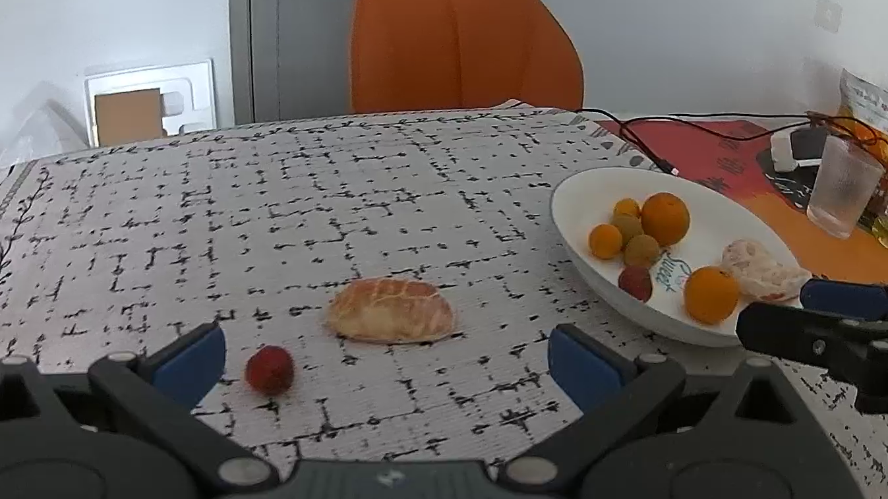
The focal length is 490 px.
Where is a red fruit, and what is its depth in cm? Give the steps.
Pixel: (271, 368)
Edges: (254, 354), (288, 388)
Apparent size = √((288 − 254)² + (388 − 354)²) = 48 px
Real size ≈ 2.3 cm
Depth = focal length × real size ÷ apparent size = 490 × 2.3 ÷ 48 = 23.5 cm
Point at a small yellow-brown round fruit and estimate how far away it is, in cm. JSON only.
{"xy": [604, 239], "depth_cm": 32.0}
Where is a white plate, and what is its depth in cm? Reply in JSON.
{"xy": [583, 201], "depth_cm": 35.5}
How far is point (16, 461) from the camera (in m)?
0.048
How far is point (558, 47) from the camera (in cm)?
85.9
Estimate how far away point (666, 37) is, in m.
0.948
